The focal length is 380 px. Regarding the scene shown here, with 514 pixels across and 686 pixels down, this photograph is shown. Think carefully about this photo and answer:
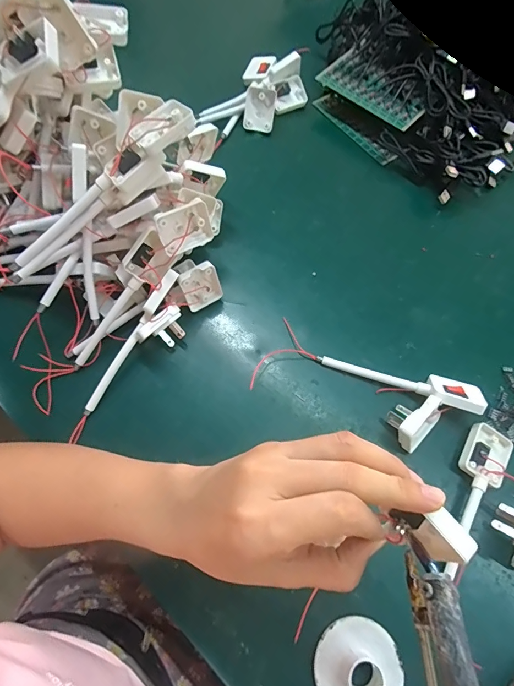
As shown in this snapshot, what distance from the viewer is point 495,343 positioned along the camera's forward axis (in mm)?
392

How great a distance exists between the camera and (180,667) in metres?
0.36

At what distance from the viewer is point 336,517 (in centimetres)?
16.5

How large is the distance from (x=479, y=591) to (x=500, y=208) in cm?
41.1

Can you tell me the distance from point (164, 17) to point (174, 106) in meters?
0.66

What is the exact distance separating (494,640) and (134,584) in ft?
1.07

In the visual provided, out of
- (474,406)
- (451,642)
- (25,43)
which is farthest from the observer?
(474,406)

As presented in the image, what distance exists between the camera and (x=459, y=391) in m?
0.35

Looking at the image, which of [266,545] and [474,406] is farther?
[474,406]

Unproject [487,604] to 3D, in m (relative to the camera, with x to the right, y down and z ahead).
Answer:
(0.185, 0.209, 0.307)

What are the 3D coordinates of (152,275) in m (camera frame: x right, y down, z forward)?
(-0.098, -0.064, 0.360)

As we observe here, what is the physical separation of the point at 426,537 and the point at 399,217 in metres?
0.35

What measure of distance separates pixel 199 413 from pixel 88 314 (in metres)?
0.14

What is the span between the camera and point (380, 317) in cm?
40.4

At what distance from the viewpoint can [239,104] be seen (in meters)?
0.50

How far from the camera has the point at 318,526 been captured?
6.47 inches

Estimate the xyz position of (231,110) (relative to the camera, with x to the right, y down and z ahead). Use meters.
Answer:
(-0.033, -0.302, 0.497)

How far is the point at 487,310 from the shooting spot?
40.6cm

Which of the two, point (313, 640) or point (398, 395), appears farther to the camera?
point (398, 395)

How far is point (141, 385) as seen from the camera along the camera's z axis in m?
0.37

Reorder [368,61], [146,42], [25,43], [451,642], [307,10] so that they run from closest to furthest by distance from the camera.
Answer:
[451,642], [25,43], [368,61], [307,10], [146,42]

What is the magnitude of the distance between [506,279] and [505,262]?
23 millimetres

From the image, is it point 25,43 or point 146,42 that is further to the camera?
point 146,42
